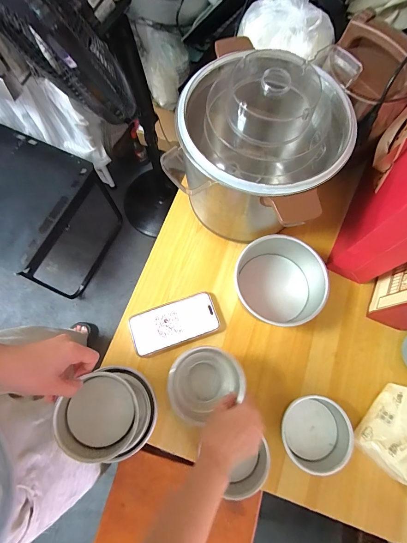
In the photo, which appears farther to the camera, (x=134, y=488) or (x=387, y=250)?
(x=134, y=488)

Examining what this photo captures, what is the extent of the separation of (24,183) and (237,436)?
1075 mm

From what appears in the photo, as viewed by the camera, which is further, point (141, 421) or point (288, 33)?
point (288, 33)

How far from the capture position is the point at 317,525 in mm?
1106

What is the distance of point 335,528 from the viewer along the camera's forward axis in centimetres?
108.0

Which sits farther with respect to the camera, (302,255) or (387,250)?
(302,255)

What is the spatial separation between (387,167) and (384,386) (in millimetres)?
384

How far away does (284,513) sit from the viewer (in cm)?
110.4

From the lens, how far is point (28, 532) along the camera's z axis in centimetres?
38.7

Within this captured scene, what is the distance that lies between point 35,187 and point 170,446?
950 mm

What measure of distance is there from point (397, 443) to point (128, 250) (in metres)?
1.177

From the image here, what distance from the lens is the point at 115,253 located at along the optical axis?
53.96 inches

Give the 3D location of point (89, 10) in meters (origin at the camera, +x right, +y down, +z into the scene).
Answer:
(-0.218, -0.500, 0.568)

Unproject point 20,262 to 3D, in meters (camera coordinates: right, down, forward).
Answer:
(-0.578, -0.030, 0.934)

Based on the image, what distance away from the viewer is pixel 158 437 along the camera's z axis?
0.507 metres

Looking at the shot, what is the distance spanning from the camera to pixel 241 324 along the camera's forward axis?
56.5 cm

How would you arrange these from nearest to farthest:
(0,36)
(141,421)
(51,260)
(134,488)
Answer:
(141,421)
(134,488)
(0,36)
(51,260)

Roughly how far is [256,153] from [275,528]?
4.340 feet

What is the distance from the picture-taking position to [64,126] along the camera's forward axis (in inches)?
44.44

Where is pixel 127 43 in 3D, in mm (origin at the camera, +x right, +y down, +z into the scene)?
(-181, -539, 701)

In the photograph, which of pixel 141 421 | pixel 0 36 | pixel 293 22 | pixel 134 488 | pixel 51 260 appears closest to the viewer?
pixel 141 421

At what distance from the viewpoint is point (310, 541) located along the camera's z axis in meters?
1.101

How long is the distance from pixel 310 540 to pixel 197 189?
4.499ft
